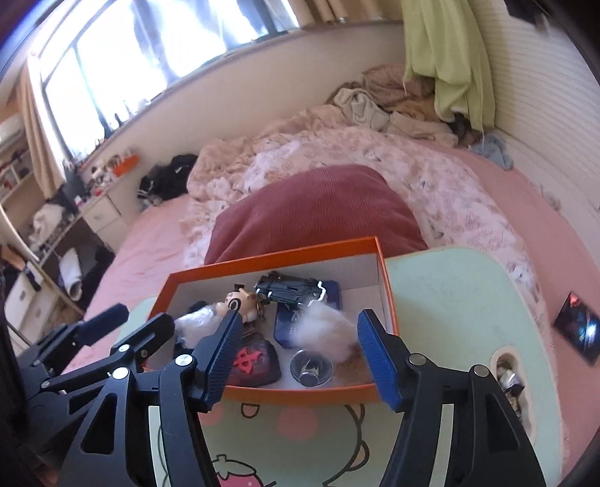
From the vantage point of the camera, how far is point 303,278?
217 millimetres

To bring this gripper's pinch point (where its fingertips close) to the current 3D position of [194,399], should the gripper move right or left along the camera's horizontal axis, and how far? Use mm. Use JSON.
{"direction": "left", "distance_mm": 35}

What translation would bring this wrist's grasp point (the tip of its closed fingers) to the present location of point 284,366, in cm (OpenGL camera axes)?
(-1.6, -6.9, -7.0)

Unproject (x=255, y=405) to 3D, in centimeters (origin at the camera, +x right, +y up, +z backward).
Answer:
(-4.1, -14.1, -17.8)

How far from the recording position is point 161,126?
3.446 feet

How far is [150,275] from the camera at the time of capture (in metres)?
0.76

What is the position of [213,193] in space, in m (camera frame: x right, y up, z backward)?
(-0.330, 0.232, -0.822)

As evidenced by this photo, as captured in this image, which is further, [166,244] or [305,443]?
[166,244]

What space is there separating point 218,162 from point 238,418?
1.07m

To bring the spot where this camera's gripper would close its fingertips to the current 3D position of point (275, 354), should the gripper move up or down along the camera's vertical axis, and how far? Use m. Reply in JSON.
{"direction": "down", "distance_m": 0.057}

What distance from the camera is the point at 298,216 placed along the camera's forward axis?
309 mm

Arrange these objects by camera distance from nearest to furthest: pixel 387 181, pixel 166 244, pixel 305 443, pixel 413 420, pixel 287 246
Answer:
pixel 413 420 → pixel 305 443 → pixel 287 246 → pixel 387 181 → pixel 166 244

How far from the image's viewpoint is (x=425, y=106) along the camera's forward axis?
2.294 feet

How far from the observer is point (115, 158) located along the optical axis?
3.676 ft

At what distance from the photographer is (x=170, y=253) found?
80.7 cm

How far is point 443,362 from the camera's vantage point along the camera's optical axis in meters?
0.16

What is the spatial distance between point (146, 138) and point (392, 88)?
1.42m

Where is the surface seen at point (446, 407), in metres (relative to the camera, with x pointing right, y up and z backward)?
(0.118, -0.124, -0.127)

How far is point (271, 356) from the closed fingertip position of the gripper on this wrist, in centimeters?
9.1

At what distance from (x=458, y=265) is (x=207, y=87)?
1329 mm

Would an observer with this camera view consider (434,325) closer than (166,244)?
Yes

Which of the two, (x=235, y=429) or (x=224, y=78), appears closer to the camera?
(x=235, y=429)

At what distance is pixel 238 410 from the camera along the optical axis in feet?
0.58

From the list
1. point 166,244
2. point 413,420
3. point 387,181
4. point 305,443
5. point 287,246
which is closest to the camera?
point 413,420

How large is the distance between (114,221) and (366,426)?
1744 millimetres

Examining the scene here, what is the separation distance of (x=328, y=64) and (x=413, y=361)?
3.999 ft

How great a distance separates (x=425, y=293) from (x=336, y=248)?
107 millimetres
